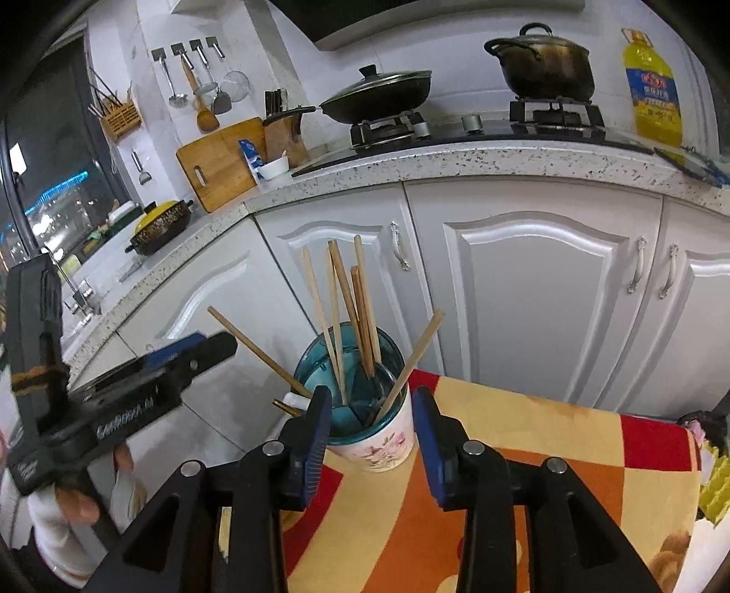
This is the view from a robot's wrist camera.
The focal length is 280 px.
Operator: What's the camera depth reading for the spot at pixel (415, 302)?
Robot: I'd estimate 0.633 metres.
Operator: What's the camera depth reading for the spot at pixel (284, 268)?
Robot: I'd estimate 0.801 metres.
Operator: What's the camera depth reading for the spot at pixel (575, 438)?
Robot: I'd estimate 0.244 metres.
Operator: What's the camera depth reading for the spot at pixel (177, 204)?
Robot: I'd estimate 0.741 metres.
